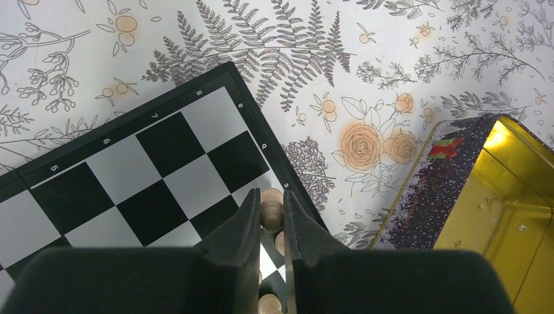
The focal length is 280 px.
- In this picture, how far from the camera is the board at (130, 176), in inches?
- 6.8 in
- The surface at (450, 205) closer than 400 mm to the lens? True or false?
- true
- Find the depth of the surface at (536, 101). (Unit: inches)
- 11.3 in
